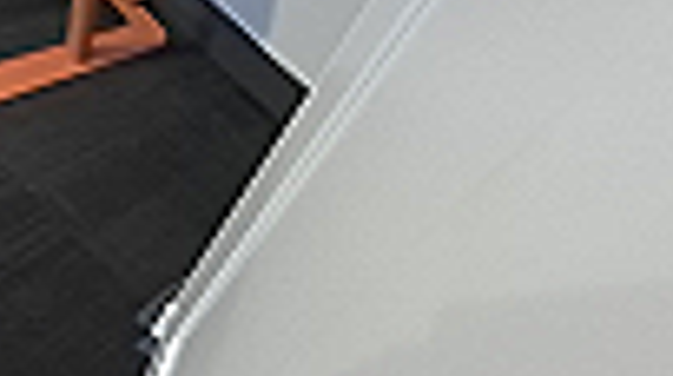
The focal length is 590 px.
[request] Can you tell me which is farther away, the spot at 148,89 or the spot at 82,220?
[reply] spot at 148,89
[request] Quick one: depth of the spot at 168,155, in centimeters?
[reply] 101.7
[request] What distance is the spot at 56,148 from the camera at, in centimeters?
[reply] 90.9
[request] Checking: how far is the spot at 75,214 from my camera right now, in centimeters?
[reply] 86.3
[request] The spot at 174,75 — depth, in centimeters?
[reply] 113.3
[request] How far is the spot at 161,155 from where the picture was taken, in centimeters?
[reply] 101.0
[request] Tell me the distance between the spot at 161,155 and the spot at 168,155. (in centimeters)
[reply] 1.1
